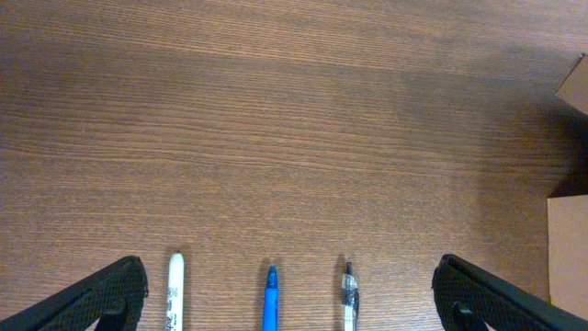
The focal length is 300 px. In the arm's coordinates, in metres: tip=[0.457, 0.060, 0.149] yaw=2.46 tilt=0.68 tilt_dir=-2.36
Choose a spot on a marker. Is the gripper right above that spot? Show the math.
Marker: pixel (176, 261)
Going straight down, the gripper lands at: (276, 247)
Error right in the picture ≈ -0.078 m
Error up in the picture ≈ -0.010 m
Picture right, in the arm's axes = (cos(yaw), sin(yaw)) = (cos(2.46), sin(2.46)) = (-0.777, 0.630)
Picture up, in the arm's axes = (-sin(yaw), cos(yaw)) = (-0.630, -0.777)
Move = error right × picture right + error up × picture up = -0.078 × (-0.777, 0.630) + (-0.010) × (-0.630, -0.777) = (0.067, -0.041) m
Goal = tip + move = (0.457, 0.060) + (0.067, -0.041) = (0.524, 0.019) m
Distance to move = √(0.067² + (-0.041)²) = 0.079 m
Lined up (within 0.02 m)? 0.079 ≥ 0.02, so no
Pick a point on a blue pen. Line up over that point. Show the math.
Blue pen: pixel (272, 291)
Going straight down, the gripper lands at: (276, 247)
Error right in the picture ≈ -0.003 m
Error up in the picture ≈ -0.032 m
Picture right, in the arm's axes = (cos(yaw), sin(yaw)) = (cos(2.46), sin(2.46)) = (-0.777, 0.630)
Picture up, in the arm's axes = (-sin(yaw), cos(yaw)) = (-0.630, -0.777)
Move = error right × picture right + error up × picture up = -0.003 × (-0.777, 0.630) + (-0.032) × (-0.630, -0.777) = (0.022, 0.023) m
Goal = tip + move = (0.457, 0.060) + (0.022, 0.023) = (0.479, 0.083) m
Distance to move = √(0.022² + 0.023²) = 0.032 m
Lined up before the move (within 0.02 m)? 0.032 ≥ 0.02, so no
